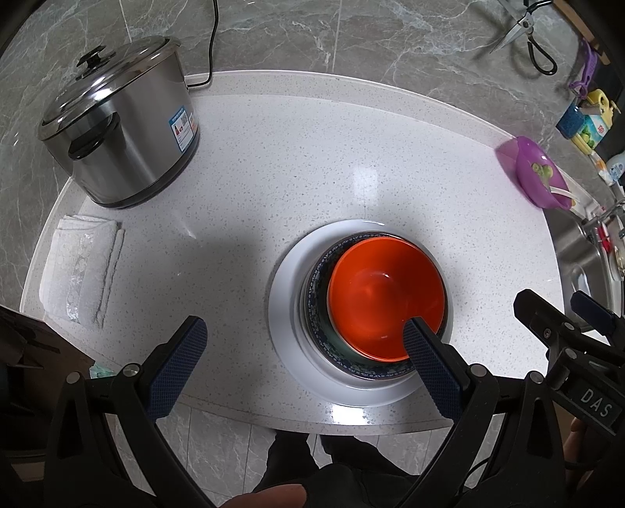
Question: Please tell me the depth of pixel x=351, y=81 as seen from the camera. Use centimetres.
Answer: 38.5

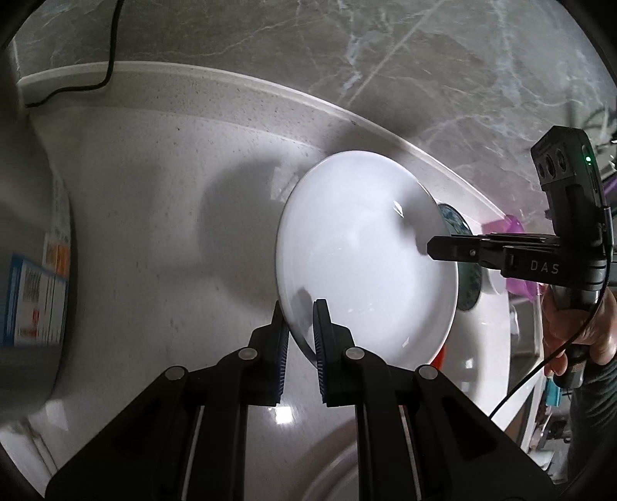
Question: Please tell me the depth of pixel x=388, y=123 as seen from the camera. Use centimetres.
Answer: 29.9

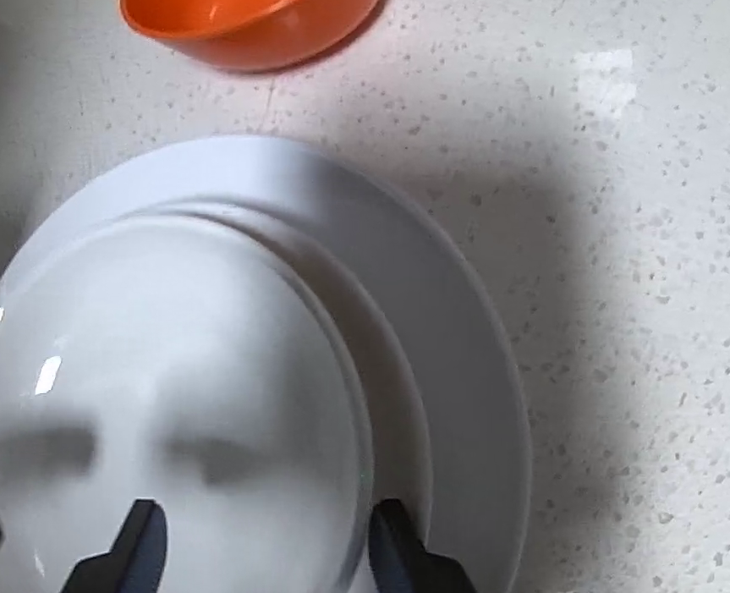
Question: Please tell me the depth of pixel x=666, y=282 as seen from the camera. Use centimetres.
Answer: 14.5

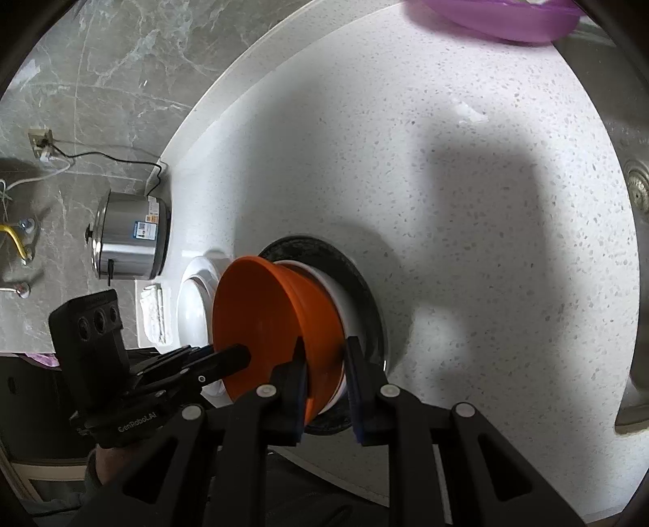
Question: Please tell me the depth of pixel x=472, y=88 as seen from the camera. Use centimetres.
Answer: 13.3

